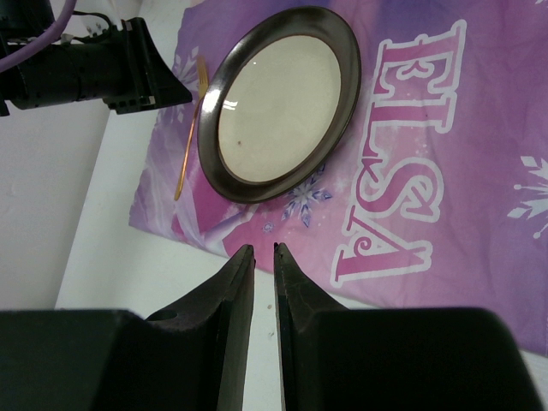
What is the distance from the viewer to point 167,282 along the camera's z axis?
18.23 inches

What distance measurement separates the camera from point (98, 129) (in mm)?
709

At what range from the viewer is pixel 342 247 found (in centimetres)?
29.5

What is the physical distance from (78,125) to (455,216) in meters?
0.707

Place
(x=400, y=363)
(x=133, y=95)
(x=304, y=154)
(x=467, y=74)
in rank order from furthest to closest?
(x=133, y=95) → (x=304, y=154) → (x=467, y=74) → (x=400, y=363)

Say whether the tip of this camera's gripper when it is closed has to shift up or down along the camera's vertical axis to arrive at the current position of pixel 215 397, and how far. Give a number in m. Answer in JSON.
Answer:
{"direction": "down", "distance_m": 0.019}

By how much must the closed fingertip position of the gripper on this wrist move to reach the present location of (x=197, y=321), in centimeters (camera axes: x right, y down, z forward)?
(-1.1, 0.4, -8.0)

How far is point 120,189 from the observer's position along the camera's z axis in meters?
0.599

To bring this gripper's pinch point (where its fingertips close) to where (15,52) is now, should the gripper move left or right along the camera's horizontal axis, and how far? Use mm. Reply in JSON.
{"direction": "left", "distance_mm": 217}

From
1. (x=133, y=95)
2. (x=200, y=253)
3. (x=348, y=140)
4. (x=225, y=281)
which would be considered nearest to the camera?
(x=225, y=281)

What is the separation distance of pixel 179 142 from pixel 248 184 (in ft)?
0.606

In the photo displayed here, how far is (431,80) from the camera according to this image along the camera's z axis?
11.08 inches

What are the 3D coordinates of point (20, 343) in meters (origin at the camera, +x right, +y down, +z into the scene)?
(-0.024, 0.013, 0.032)

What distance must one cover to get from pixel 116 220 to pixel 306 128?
404 millimetres

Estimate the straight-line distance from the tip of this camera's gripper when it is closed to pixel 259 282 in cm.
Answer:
22.0

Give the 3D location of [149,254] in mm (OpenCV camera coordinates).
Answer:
(-188, 70, 503)

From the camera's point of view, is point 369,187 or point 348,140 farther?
point 348,140

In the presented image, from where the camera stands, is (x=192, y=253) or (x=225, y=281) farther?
(x=192, y=253)

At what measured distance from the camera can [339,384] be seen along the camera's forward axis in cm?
2.9

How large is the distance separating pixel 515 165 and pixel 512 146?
1.4 centimetres

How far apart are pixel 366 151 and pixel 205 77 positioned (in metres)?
0.295

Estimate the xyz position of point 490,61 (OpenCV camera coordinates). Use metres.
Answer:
(0.164, -0.112, 0.255)

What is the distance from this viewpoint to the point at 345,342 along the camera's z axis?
0.032 metres

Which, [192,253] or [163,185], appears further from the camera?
[163,185]

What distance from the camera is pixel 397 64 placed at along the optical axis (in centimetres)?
30.4

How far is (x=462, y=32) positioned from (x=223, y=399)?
0.318m

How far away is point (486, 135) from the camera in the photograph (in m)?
0.246
